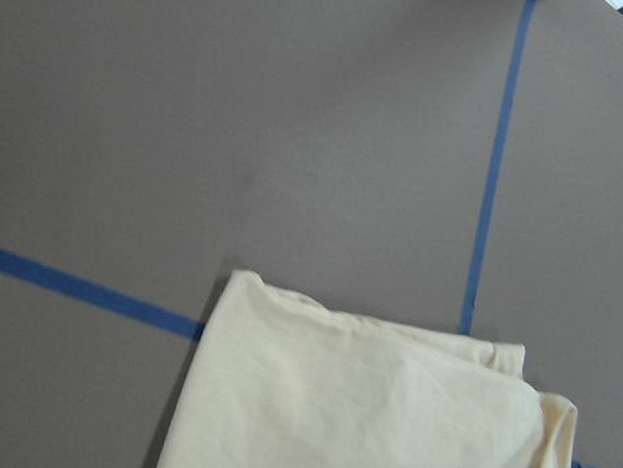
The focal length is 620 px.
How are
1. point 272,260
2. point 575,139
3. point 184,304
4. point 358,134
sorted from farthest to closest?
point 575,139 > point 358,134 > point 272,260 > point 184,304

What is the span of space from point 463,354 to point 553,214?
14.5 cm

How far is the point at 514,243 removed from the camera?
44.2cm

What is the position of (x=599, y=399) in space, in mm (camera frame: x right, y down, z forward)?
(212, 122, 464)

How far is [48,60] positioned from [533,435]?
0.369 m

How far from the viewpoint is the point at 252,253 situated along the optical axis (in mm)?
335

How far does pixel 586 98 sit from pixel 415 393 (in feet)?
0.987

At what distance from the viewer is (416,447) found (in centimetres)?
36.8

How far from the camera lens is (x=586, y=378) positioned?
0.460 m

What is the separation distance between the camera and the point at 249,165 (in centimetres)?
34.2

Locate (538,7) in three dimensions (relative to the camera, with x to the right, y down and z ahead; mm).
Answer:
(184, -184, 500)

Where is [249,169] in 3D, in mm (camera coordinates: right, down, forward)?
(-34, -36, 342)

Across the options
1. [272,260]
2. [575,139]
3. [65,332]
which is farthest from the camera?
[575,139]

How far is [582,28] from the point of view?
52.7 cm

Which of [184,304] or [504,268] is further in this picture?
[504,268]

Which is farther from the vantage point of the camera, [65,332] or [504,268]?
[504,268]

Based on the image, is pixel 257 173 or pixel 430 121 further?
pixel 430 121

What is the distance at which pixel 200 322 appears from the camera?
31.4cm

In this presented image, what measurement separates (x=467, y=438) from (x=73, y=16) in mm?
330

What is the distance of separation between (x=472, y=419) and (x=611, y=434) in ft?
0.480

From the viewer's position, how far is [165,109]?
0.322 metres

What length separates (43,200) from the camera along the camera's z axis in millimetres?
284

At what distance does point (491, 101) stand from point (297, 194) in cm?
18.6
